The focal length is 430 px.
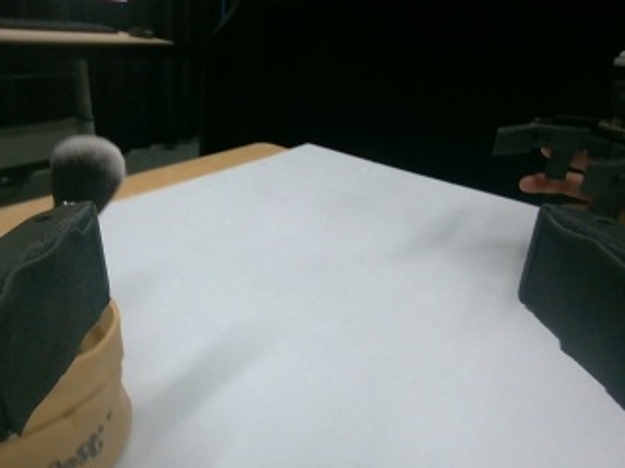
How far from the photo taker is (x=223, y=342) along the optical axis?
278mm

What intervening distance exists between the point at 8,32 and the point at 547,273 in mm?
1484

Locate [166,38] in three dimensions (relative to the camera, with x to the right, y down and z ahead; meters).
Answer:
(-0.750, -1.009, 2.123)

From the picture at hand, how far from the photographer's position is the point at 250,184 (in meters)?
0.544

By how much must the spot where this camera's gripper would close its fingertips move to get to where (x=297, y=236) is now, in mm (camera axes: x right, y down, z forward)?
(-18, 1, 318)

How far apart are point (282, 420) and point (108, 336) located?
111 mm

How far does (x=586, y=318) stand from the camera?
0.077m

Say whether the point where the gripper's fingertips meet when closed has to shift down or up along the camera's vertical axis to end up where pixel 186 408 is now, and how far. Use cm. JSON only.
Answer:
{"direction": "down", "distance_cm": 9.4}

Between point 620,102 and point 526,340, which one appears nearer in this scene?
point 526,340

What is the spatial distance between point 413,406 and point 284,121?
1.141 metres

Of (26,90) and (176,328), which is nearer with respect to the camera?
(176,328)

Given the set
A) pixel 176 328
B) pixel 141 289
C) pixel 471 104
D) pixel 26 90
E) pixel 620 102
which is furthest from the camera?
pixel 26 90

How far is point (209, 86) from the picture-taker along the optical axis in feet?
5.007

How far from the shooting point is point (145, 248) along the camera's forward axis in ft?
1.209

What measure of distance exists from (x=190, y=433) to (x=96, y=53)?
1238mm

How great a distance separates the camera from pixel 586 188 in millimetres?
322

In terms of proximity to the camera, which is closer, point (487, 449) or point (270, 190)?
point (487, 449)

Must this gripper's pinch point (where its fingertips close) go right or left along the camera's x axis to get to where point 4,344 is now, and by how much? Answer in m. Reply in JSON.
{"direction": "left", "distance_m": 0.046}

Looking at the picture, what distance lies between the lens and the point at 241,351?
0.272 meters

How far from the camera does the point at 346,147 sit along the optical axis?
114.2cm

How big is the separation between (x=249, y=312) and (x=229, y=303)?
18 millimetres

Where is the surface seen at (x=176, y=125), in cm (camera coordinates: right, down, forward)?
(-82.4, -65.6, 251.1)

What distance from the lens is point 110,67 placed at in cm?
204.8

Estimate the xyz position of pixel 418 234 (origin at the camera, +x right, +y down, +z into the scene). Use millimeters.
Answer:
(115, 1, 474)

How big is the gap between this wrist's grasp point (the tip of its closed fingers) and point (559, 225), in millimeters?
53

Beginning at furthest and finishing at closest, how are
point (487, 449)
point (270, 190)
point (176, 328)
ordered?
1. point (270, 190)
2. point (176, 328)
3. point (487, 449)

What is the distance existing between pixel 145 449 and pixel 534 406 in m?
0.227
